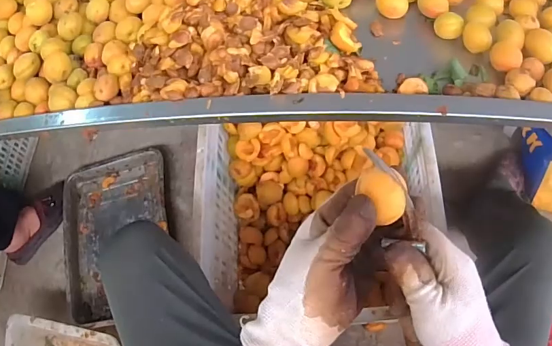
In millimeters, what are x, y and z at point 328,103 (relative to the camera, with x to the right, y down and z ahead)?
(55, -74, 441)

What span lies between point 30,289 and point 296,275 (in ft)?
3.090

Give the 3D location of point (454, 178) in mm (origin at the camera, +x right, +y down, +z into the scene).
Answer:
(417, 9, 918)

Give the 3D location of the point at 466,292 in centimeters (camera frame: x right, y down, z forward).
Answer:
(12.9, 8.0, 25.4)

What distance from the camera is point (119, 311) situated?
17.72 inches

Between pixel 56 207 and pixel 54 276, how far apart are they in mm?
171

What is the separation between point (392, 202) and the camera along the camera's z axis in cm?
26.8

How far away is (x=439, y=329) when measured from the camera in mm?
249

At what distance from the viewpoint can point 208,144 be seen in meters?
0.672

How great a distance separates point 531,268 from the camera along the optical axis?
381 mm

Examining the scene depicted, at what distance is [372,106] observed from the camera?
432mm

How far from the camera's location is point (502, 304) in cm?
37.6

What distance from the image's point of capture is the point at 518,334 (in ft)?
1.195

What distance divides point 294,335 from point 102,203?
0.849m

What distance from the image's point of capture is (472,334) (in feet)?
0.796
